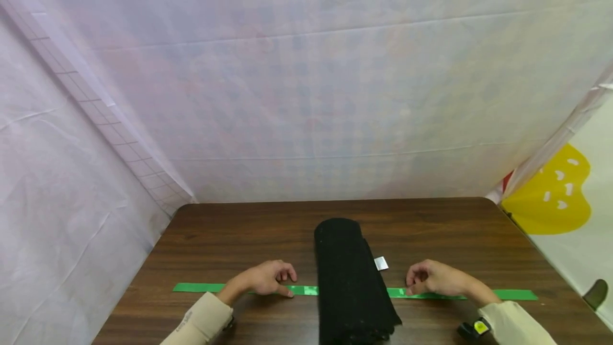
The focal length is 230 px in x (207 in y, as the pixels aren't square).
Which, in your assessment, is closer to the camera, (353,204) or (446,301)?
(446,301)

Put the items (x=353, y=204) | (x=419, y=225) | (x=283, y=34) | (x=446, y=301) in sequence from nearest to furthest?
(x=283, y=34), (x=446, y=301), (x=419, y=225), (x=353, y=204)

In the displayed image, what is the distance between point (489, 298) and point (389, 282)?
0.184 m

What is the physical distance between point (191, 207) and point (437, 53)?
0.800m

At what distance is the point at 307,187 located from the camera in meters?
0.696

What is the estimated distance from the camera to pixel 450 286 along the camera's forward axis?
436mm

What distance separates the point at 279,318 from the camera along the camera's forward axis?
1.642 ft

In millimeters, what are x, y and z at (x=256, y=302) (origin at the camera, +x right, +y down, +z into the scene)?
(-90, 308, 504)

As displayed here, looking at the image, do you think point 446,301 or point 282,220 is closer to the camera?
point 446,301

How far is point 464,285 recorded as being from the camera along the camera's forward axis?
0.419 meters

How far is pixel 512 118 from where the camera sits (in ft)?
1.725

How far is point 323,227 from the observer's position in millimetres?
576

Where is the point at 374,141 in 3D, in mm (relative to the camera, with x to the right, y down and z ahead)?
(177, -84, 549)

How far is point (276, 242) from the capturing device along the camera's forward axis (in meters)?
0.649

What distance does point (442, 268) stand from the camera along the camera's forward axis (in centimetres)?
46.0

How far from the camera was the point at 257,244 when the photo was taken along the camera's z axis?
64.9 centimetres

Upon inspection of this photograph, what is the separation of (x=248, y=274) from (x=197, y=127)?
0.375 meters

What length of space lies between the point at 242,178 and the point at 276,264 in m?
0.287

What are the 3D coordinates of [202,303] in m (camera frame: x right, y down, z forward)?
(-0.170, 0.255, 0.417)

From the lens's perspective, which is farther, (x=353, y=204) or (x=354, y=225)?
(x=353, y=204)

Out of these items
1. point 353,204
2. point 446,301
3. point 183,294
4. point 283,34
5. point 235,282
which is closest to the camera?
point 283,34

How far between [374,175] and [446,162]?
0.607 feet

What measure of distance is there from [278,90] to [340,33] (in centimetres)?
15.2
